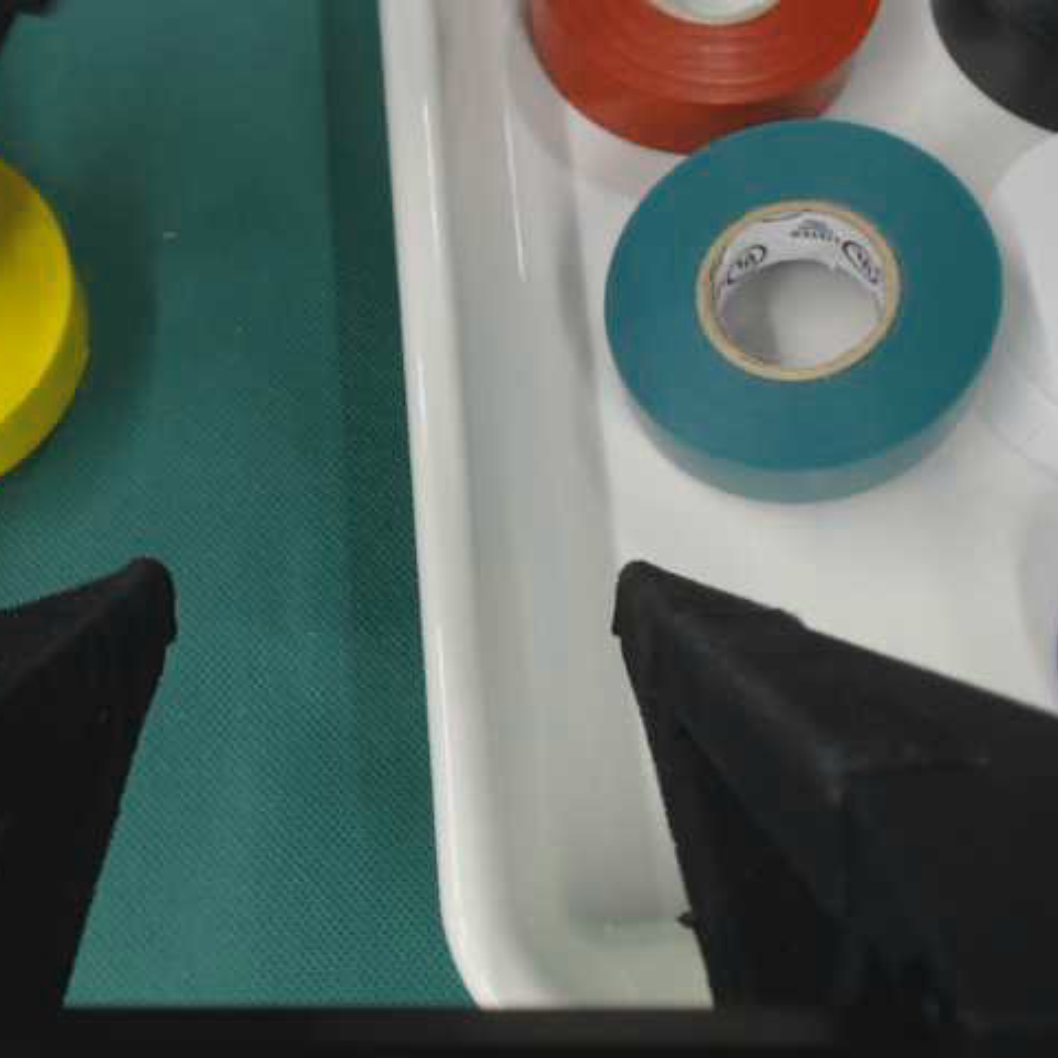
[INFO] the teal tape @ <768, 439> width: 8 cm.
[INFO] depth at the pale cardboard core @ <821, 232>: 28 cm.
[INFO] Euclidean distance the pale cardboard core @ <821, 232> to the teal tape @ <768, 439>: 5 cm.
